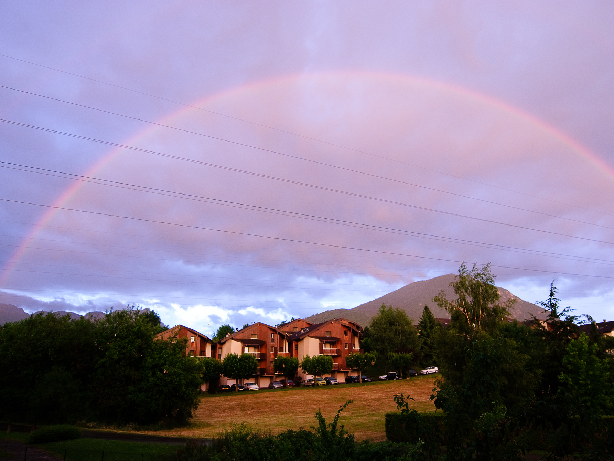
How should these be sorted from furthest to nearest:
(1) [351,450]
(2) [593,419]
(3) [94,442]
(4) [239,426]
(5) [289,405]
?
(5) [289,405]
(3) [94,442]
(4) [239,426]
(1) [351,450]
(2) [593,419]

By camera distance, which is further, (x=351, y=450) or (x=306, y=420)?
(x=306, y=420)

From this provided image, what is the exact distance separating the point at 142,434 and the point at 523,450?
122ft

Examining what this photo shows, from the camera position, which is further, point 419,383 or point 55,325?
point 419,383

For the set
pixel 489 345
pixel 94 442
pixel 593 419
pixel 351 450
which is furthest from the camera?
pixel 94 442

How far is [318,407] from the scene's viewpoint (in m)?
53.4

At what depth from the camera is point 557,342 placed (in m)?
35.5

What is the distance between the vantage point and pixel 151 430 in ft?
131

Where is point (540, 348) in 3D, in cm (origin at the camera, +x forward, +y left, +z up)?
(3565, -2135, -1078)

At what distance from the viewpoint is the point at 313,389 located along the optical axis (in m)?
75.4

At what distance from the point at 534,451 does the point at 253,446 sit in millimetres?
18365

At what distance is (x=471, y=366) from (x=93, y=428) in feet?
134

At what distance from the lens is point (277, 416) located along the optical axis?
4613 centimetres

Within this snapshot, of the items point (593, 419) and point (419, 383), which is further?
point (419, 383)

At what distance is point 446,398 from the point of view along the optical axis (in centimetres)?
718

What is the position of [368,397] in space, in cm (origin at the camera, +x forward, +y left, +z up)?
(6005, -943, -2537)

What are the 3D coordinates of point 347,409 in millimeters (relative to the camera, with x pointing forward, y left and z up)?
(49606, -5157, -22425)

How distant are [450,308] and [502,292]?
9737 millimetres

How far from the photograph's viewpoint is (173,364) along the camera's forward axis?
144 ft

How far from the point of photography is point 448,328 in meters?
40.7

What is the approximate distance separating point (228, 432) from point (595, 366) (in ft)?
86.3

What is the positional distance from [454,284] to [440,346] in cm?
1052

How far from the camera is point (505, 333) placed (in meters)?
65.0
